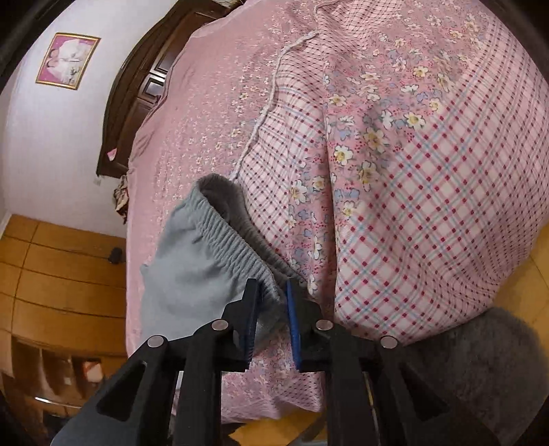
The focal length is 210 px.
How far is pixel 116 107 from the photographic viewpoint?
148.7 centimetres

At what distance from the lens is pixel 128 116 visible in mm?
1621

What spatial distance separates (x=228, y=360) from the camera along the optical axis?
68 millimetres

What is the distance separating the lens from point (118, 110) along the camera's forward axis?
4.975 ft

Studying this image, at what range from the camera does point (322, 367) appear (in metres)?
0.07

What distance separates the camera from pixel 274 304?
0.391 ft
